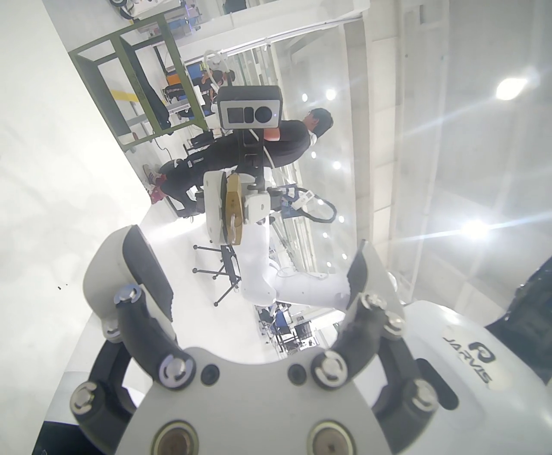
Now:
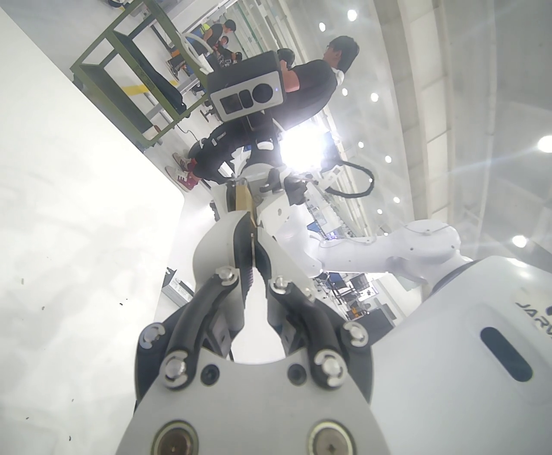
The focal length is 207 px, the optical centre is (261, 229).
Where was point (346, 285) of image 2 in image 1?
[290, 331]
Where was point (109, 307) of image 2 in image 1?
[45, 287]
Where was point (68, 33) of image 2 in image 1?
[73, 24]
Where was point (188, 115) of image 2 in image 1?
[170, 133]
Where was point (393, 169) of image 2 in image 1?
[344, 229]
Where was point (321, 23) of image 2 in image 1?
[304, 94]
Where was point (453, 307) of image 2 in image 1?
hidden
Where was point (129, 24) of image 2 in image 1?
[134, 37]
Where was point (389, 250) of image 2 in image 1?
[338, 288]
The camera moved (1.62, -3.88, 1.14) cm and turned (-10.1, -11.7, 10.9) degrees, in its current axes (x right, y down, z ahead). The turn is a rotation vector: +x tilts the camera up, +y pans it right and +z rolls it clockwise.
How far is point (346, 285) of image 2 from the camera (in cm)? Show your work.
In image 1: (290, 331)
Lens distortion: small
With the camera's turn undone = (290, 331) rotated by (10.1, 11.7, -10.9) degrees = (347, 282)
Shift in y = 282 − 285 = -3 px, too small to triangulate
Depth ≈ 483.0 cm
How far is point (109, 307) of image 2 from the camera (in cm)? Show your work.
In image 1: (45, 287)
Lens distortion: too large to triangulate
Depth ≈ 26.1 cm
